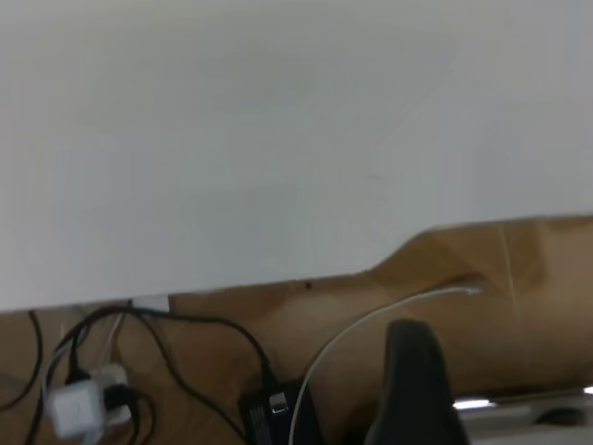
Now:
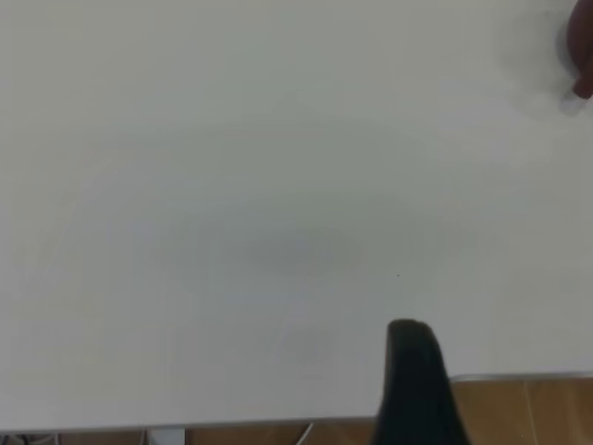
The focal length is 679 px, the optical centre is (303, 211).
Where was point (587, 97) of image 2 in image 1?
out of view
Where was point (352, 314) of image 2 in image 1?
[322, 170]
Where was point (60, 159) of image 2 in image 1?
out of view
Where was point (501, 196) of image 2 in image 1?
[482, 23]
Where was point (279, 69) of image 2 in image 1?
out of view
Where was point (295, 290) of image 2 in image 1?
[259, 149]
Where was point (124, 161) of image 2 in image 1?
[47, 8]
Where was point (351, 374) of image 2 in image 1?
[324, 234]
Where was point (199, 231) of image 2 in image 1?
[146, 88]
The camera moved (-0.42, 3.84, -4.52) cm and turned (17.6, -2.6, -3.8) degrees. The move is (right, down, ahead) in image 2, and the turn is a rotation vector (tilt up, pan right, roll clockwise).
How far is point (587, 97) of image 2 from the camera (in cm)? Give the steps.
In image 1: out of view, so can't triangulate
Depth ≈ 52.9 cm
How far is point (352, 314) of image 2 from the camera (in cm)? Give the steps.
In image 1: (322, 170)
Lens distortion: small
Without the rotation = (322, 170) rotated by (-17.6, 2.6, 3.8) degrees = (350, 385)
Disparity in y = 385 − 314 = 71 px
Pixels from centre = 385 − 211 = 174 px
Depth = (focal length × move down − pixels from centre × move ahead) ÷ disparity = (679 × 3.84 − 174 × (-4.52)) ÷ 71 = (2607.36 − (-786.48)) ÷ 71 = 3393.84 ÷ 71 = 47.8 cm
